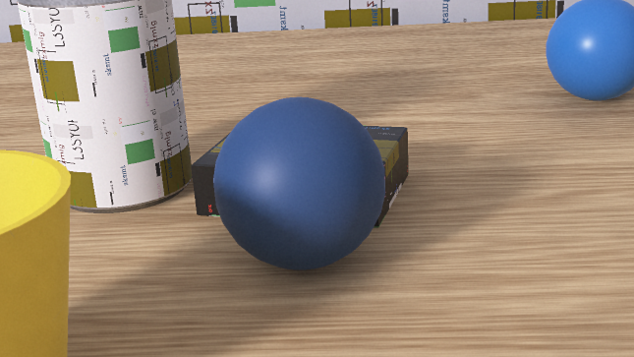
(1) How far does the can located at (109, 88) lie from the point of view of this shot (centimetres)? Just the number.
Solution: 41.7
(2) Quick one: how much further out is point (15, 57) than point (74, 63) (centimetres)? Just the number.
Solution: 38.6
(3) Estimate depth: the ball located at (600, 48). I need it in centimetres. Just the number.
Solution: 53.4
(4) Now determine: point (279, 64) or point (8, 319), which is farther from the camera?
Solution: point (279, 64)
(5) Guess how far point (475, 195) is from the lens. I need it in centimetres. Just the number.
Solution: 43.8
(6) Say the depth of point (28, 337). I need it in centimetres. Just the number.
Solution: 25.8
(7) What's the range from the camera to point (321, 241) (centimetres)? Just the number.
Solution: 34.1
